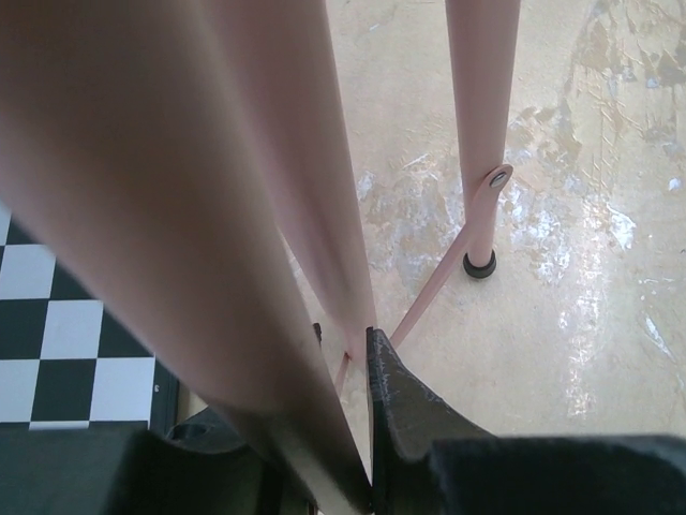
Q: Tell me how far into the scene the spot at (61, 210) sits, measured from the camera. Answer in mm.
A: 38mm
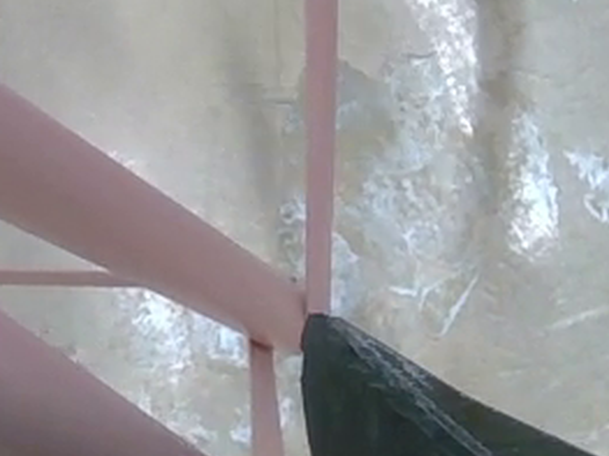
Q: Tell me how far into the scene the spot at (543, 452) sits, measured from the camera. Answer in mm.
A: 100mm
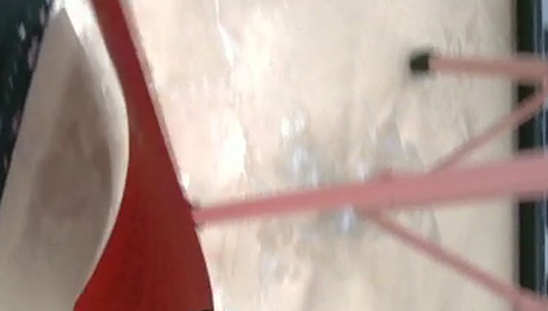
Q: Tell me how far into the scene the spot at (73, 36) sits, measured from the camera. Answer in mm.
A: 420mm
